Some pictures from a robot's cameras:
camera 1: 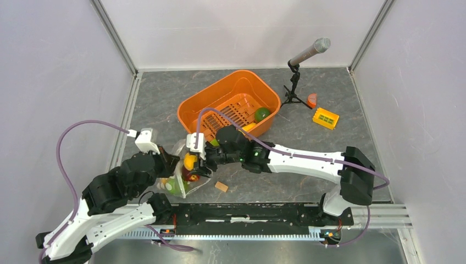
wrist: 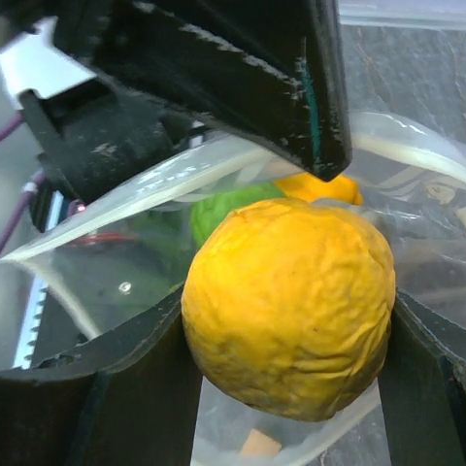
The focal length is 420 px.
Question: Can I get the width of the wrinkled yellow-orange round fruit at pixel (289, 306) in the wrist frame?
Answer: It measures about 2.0 inches.

